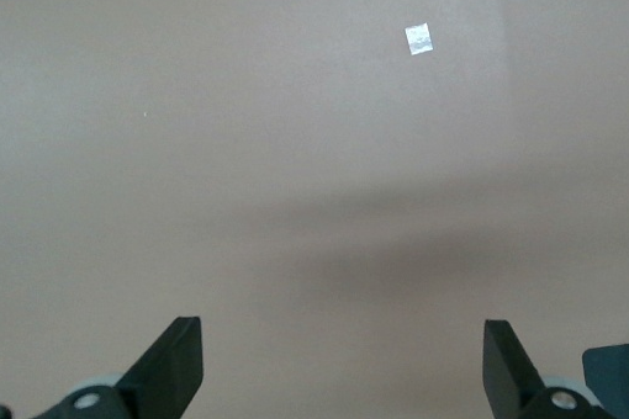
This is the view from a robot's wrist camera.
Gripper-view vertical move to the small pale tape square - up
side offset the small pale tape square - right: 60mm
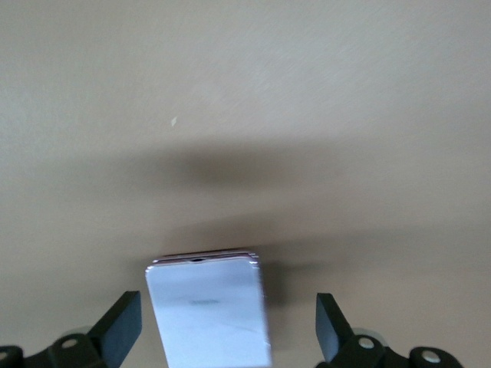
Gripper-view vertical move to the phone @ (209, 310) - down
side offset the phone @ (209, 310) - left: 15mm
